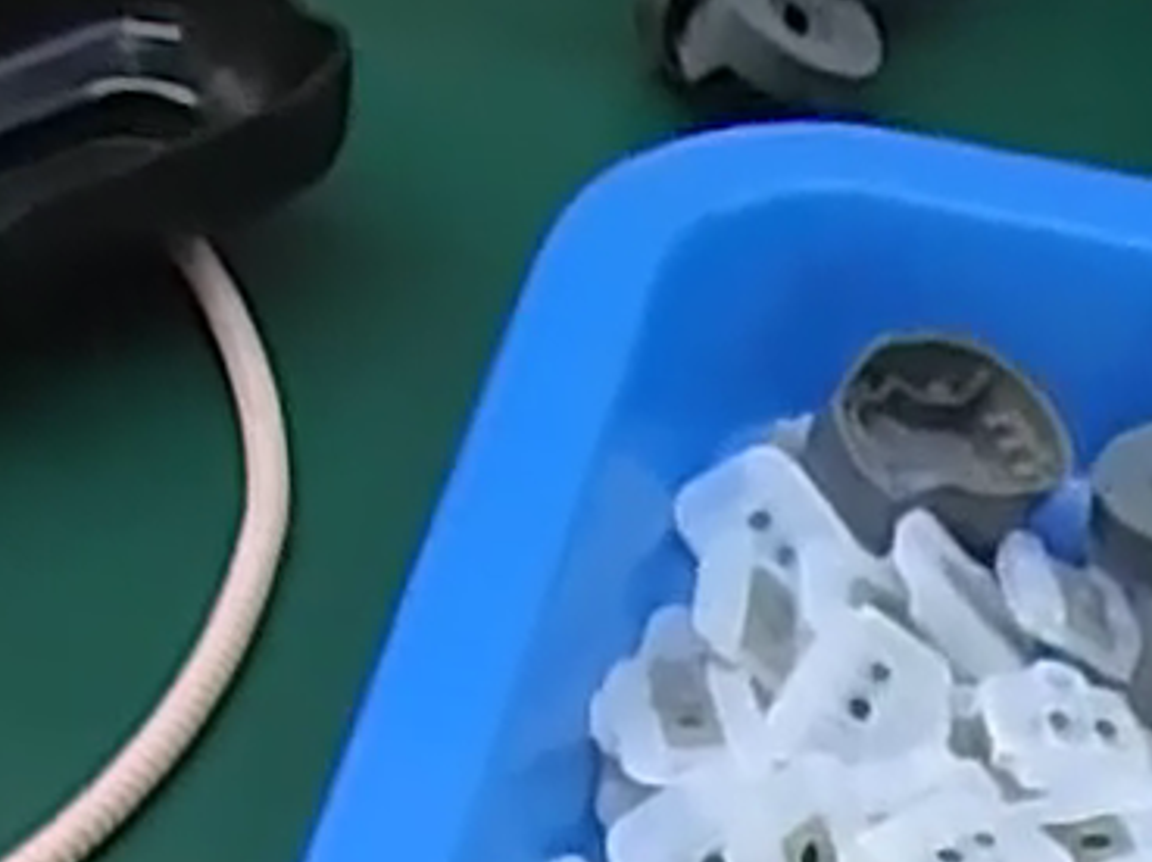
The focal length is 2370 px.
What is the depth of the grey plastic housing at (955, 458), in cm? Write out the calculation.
Edge pixels: (806, 448), (1072, 448)
Actual size ≈ 3.1 cm
Size in the image = 1072 − 806 = 266 px
Depth = focal length × actual size ÷ size in the image = 2370 × 3.1 ÷ 266 = 27.6 cm
